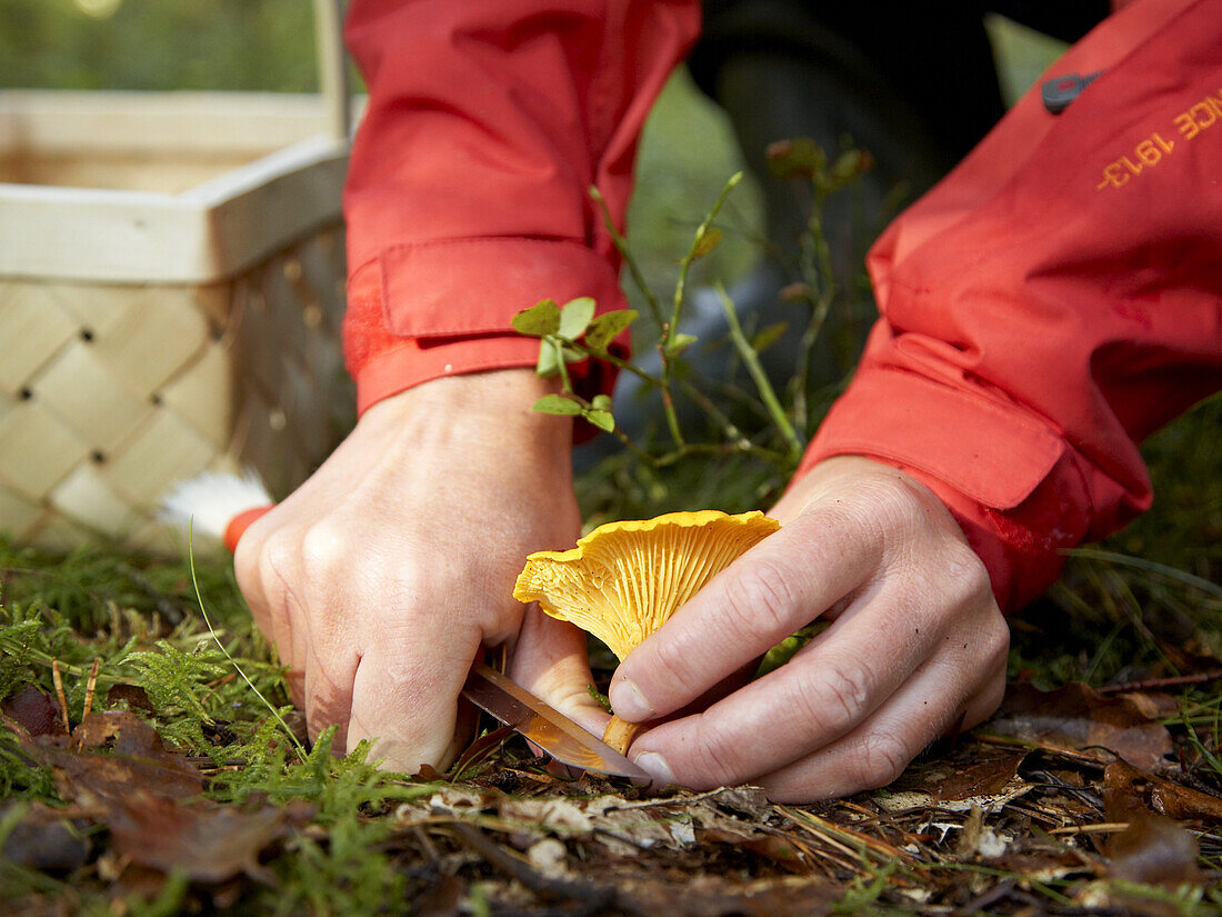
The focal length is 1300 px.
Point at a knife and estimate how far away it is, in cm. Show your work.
Pixel: (480, 686)
Opposite edges: (180, 485), (642, 785)
Span in pixels = sqrt((642 - 180)^2 + (785 - 485)^2) = 551 px
Physical span: about 13.9 cm
Distance from the camera = focal length * physical span / span in pixels = 1300 * 13.9 / 551 = 32.8 cm
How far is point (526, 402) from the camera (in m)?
0.359
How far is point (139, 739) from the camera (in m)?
0.301
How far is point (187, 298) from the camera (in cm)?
44.6
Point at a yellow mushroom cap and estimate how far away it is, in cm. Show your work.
Pixel: (638, 571)
Opposite edges: (518, 600), (780, 525)
Span in pixels = sqrt((780 - 518)^2 + (600 - 525)^2) = 273 px
Physical span: about 6.5 cm
Distance from the camera = focal length * physical span / span in pixels = 1300 * 6.5 / 273 = 31.0 cm
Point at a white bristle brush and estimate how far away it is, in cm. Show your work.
Pixel: (217, 504)
Opposite edges: (158, 511), (271, 499)
Span in pixels = sqrt((271 - 158)^2 + (511 - 499)^2) = 114 px
Physical span: about 3.4 cm
Distance from the camera = focal length * physical span / span in pixels = 1300 * 3.4 / 114 = 38.8 cm
